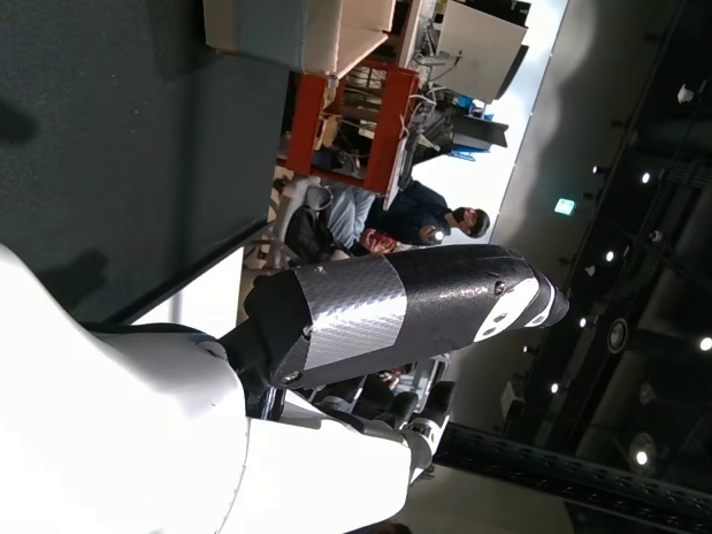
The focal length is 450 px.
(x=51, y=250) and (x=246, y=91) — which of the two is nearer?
(x=51, y=250)

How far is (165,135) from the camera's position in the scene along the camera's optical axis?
0.947ft

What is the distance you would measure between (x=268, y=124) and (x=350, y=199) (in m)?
1.66

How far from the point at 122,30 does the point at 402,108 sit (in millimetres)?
1313

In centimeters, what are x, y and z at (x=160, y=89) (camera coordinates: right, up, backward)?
(-11.8, 10.7, -27.2)

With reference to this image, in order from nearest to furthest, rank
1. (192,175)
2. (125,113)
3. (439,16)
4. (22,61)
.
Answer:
(22,61) → (125,113) → (192,175) → (439,16)

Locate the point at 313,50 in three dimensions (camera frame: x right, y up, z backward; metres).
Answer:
(-0.027, 0.136, -0.283)

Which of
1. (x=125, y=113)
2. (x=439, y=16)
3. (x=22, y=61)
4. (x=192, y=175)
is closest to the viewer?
(x=22, y=61)

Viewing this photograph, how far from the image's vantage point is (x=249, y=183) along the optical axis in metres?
0.46

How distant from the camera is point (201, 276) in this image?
1.323 ft

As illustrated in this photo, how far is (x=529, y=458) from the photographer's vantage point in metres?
0.48

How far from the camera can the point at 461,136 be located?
6.641 feet

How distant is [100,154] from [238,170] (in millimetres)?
193

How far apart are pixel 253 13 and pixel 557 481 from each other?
0.51 m

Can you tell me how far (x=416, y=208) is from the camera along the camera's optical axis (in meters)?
3.06

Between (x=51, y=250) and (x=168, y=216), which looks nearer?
(x=51, y=250)

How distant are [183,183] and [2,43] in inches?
6.32

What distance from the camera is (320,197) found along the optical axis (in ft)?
6.20

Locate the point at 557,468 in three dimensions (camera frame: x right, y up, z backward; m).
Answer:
(0.214, -0.215, -0.475)

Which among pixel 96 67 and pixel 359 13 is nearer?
pixel 96 67

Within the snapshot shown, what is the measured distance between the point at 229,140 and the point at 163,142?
0.333ft

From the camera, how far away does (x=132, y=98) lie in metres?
0.25

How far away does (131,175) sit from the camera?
266 mm
